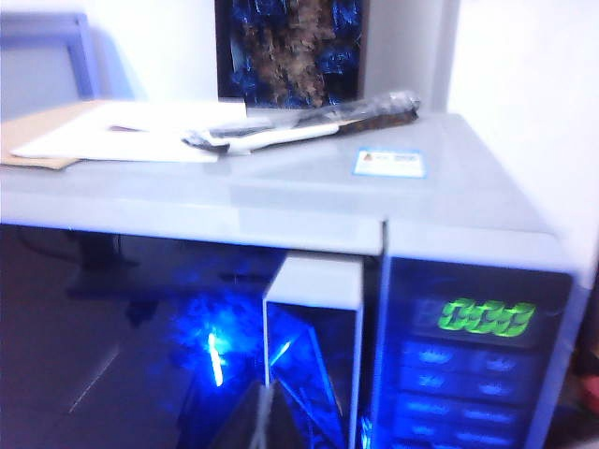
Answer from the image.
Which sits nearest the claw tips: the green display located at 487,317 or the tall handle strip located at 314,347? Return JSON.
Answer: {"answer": "tall handle strip"}
